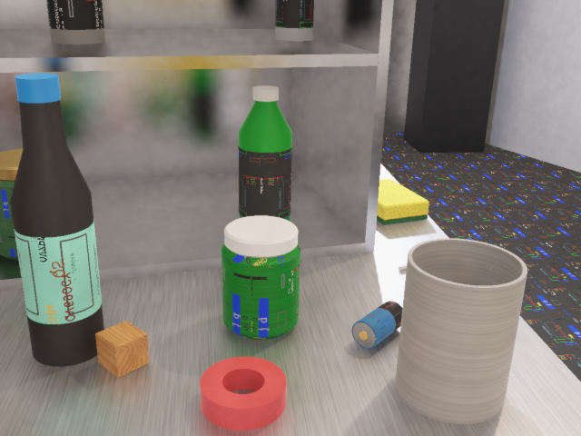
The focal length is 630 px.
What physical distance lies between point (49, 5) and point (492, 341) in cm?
55.8

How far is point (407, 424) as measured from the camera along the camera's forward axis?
46.0 cm

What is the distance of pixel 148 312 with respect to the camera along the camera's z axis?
23.74 inches

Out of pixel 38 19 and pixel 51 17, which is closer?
pixel 51 17

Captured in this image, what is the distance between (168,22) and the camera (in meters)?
0.89

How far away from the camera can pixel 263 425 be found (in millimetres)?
453

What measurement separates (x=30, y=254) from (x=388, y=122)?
3.89 meters

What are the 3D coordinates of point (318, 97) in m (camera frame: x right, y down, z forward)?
(0.038, -0.164, 0.855)

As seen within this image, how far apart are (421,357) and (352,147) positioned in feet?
1.14

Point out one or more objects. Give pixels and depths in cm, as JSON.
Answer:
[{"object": "jar", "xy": [260, 276], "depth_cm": 53.3}, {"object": "bottle", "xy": [54, 232], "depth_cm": 47.5}]

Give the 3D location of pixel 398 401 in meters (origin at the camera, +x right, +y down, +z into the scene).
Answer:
(0.084, 0.141, 0.485)

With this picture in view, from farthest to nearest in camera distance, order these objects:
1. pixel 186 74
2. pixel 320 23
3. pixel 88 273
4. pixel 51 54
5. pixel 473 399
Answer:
pixel 186 74 → pixel 320 23 → pixel 51 54 → pixel 88 273 → pixel 473 399

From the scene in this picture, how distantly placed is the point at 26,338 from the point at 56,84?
0.23m

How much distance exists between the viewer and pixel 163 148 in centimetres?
94.7

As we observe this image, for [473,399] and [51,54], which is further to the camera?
[51,54]

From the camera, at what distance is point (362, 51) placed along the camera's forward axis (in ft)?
2.23

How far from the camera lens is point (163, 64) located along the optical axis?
1.978 feet

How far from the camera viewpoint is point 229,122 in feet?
3.15
